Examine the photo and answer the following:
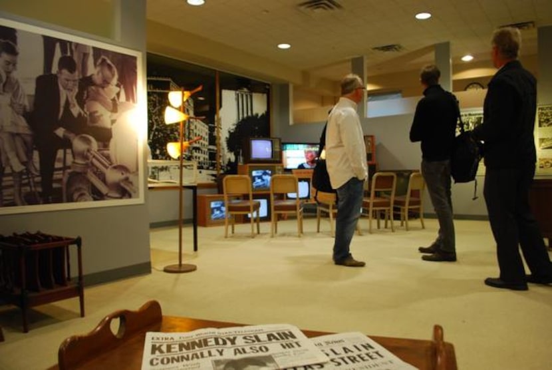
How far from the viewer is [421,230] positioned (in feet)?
20.9

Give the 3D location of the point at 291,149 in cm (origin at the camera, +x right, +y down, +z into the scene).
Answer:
(31, -72, 899)

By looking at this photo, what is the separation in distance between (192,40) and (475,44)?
525cm

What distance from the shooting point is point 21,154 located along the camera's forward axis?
300 centimetres

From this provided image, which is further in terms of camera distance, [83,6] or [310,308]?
[83,6]

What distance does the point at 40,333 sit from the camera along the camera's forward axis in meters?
2.46

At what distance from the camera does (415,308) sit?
2.72m

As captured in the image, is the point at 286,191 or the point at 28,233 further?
the point at 286,191

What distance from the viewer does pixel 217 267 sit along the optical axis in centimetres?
405

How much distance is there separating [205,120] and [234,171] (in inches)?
45.9

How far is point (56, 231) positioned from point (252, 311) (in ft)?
5.13

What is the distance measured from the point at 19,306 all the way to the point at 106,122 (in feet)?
5.15

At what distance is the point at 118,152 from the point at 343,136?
1854 mm

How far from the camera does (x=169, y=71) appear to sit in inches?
299

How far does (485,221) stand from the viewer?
7418mm

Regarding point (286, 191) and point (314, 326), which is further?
point (286, 191)

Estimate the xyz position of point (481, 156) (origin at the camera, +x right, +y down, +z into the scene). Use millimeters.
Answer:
(1477, -203, 3211)

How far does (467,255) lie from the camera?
170 inches

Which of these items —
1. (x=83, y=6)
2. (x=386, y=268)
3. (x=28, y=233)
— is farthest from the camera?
(x=83, y=6)

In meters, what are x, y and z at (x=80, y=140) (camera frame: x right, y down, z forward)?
(-1.47, -0.34, 3.35)

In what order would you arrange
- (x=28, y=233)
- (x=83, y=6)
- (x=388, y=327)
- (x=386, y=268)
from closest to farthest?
(x=388, y=327) < (x=28, y=233) < (x=386, y=268) < (x=83, y=6)

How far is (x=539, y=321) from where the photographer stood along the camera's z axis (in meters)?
2.44

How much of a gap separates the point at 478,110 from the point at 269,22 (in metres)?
3.96
